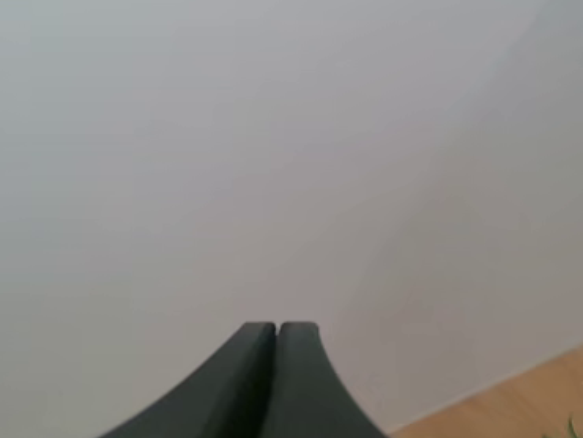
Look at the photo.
How far is the spot at pixel (230, 49) from where the picture was taken? (Unit: cm) Format: JSON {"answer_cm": 52.0}
Is the spot at pixel (371, 71) less than 70 centimeters away from where the picture was taken? Format: JSON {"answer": true}
The spot at pixel (412, 320) — depth? (Unit: cm) Format: JSON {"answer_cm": 63.4}
Report the depth value at the spot at pixel (229, 235). (Unit: cm) Format: JSON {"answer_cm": 57.4}
Is the spot at pixel (476, 267) out past 100 centimeters from the camera? Format: JSON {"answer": false}
Is the spot at pixel (248, 248) less than 130 centimeters from the camera? Format: JSON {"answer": true}
